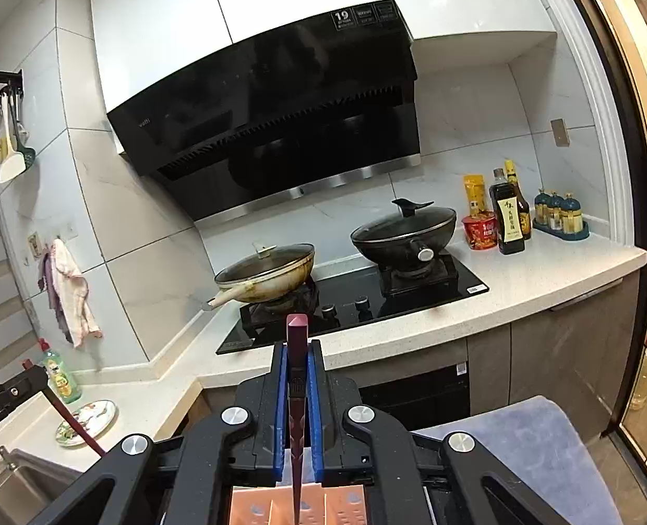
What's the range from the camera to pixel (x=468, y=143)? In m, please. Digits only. 1.105
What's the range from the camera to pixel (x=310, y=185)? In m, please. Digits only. 1.124
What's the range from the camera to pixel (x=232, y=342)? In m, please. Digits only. 0.895
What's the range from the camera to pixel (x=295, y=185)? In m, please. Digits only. 1.119
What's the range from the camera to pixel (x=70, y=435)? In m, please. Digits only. 0.529
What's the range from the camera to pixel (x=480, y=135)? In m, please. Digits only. 1.091
